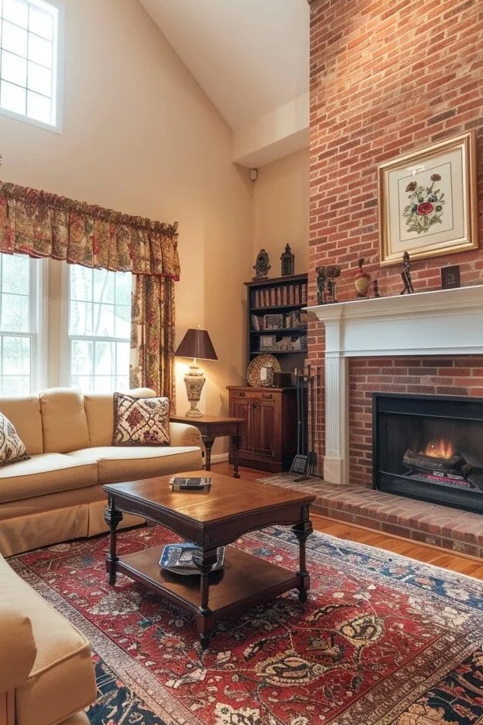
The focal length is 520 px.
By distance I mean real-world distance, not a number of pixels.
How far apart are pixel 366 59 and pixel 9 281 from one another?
3.29 meters

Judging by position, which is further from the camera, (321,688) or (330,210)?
(330,210)

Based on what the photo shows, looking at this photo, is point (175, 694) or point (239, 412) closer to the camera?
point (175, 694)

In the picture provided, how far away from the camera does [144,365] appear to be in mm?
4805

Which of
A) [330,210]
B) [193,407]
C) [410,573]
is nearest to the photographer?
[410,573]

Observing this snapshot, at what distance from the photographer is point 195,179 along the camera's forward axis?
535 centimetres

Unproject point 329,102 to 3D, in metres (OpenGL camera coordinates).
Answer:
(0.73, 2.17, -4.25)

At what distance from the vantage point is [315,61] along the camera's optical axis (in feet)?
14.2

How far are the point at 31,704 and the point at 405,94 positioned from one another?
4.09 metres

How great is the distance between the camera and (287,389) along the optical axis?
4973mm

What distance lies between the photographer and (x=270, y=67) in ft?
15.8

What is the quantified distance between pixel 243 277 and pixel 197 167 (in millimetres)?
1300

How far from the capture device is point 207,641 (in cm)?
192

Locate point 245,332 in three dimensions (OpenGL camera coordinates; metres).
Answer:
(0.04, 0.35, -5.87)

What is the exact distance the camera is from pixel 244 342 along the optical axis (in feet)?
19.3

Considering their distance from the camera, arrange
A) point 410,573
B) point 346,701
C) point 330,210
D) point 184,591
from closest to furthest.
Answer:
point 346,701 → point 184,591 → point 410,573 → point 330,210

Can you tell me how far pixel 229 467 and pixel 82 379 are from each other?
173 centimetres

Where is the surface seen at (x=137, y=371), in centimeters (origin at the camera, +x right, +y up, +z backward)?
(-96, -7, -477)

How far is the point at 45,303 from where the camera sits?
4207 millimetres

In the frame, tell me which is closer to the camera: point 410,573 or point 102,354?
point 410,573

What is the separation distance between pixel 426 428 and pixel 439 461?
24 centimetres

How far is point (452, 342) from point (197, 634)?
2.39 metres

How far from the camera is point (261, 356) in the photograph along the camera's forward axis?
18.2 ft
